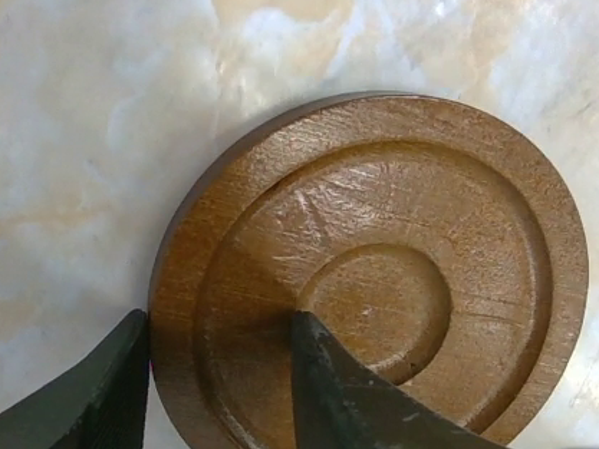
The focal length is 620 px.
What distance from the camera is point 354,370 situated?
10.6 centimetres

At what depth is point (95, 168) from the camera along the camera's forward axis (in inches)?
5.32

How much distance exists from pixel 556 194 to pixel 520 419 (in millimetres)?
62

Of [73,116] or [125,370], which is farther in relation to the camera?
[73,116]

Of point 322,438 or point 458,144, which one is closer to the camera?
point 322,438

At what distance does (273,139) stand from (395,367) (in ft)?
0.224

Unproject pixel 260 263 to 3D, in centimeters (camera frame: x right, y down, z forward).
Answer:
(-0.9, 0.9, 14.5)

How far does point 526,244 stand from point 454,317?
2.5cm

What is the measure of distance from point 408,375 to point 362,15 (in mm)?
89

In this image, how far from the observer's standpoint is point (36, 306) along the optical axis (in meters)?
0.141

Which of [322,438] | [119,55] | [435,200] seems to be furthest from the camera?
[435,200]

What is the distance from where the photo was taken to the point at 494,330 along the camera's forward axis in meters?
0.166

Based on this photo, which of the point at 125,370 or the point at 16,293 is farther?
the point at 16,293

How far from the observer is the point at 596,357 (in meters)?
0.185

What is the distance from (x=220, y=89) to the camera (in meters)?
0.137

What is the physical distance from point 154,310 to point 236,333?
2.1 centimetres

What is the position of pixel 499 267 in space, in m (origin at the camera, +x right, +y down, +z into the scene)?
(0.049, 0.011, 0.162)

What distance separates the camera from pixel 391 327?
160mm

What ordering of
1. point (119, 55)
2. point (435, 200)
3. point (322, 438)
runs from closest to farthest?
point (322, 438), point (119, 55), point (435, 200)

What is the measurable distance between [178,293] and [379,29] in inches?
2.94

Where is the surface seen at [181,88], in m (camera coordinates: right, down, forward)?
(-0.026, -0.030, 0.135)

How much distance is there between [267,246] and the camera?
14.5 cm

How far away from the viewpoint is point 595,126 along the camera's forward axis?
0.163m
